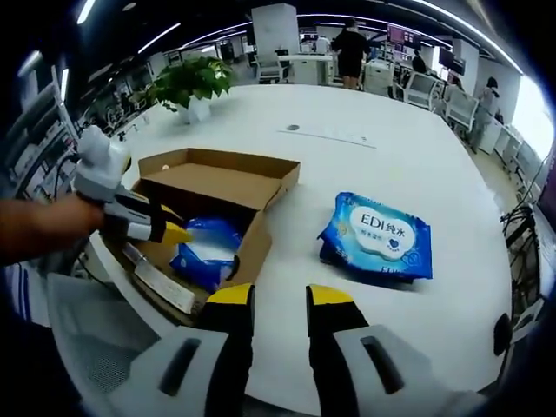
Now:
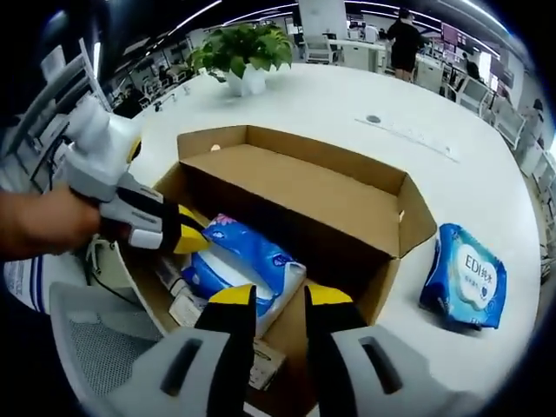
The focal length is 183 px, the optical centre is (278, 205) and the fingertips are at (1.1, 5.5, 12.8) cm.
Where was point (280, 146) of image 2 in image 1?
[212, 161]
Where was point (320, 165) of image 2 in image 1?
[240, 170]
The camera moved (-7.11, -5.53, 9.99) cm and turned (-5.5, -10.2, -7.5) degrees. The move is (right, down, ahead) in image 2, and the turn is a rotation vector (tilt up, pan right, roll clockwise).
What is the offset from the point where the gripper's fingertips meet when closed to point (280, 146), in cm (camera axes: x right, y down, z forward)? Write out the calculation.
In image 1: (212, 161)
Lens distortion: too large to triangulate
Depth ≈ 31.1 cm
Right of the camera ≈ 0.3 cm
Down from the camera ≈ -10.4 cm
From the fingertips = (right, down, depth) − fingertips = (0.3, -10.4, 31.1) − (1.1, 5.5, 12.8) = (-0.8, -15.9, 18.3) cm
Is that point where the fingertips would close? no
